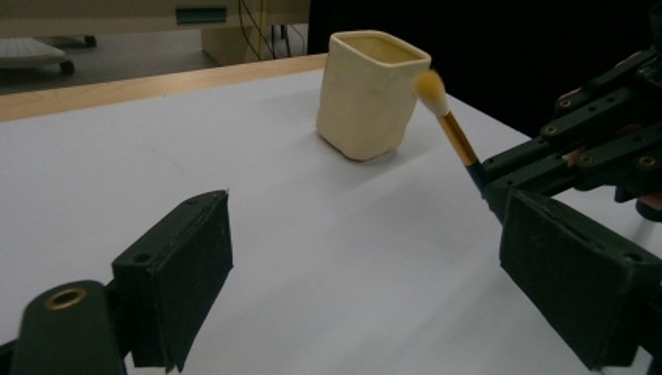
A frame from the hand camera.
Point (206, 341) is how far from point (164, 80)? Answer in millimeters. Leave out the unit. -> 384
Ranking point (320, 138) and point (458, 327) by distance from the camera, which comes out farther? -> point (320, 138)
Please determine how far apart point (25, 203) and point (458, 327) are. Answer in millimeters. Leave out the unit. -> 323
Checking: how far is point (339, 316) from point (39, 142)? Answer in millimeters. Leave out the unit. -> 302
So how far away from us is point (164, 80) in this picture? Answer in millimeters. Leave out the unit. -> 458
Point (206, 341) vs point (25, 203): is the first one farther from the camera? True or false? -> false
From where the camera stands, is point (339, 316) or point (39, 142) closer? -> point (339, 316)
